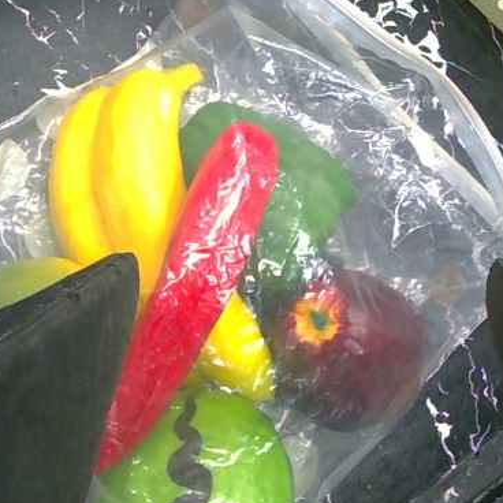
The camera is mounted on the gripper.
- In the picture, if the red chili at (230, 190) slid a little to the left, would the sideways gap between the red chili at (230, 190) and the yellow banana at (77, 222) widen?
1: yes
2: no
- 2
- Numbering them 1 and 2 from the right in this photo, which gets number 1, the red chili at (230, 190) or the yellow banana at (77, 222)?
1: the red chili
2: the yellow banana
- 1
